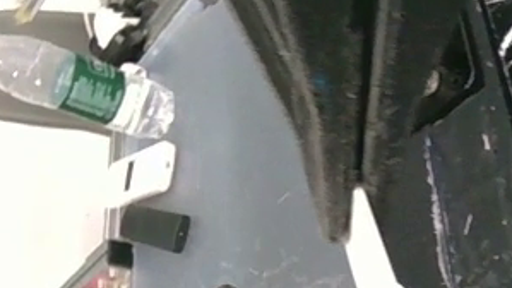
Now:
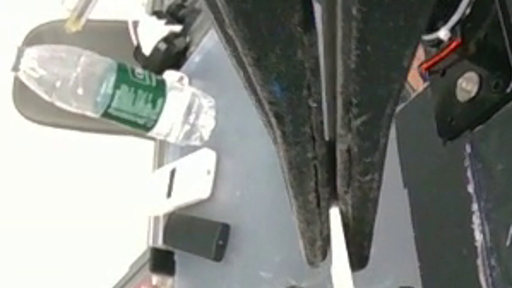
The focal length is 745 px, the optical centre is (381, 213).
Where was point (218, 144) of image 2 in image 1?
[177, 138]
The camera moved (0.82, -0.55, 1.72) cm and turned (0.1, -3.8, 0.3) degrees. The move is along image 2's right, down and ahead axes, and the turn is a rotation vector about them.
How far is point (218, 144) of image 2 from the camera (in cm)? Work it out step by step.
Match in image 1: (177, 138)
Lens distortion: small
Without the rotation = (177, 138) rotated by (-0.1, 3.8, -0.3) degrees = (229, 141)
Shift in x = 229 - 218 = 11 px
Pixels from centre = 229 - 381 = -152 px
Depth = (focal length * move right - pixels from centre * move ahead) / shift = (745 * 0.82 - (-152) * 1.72) / 11 = (610.9 - (-261.44)) / 11 = 872.34 / 11 = 79.3 cm
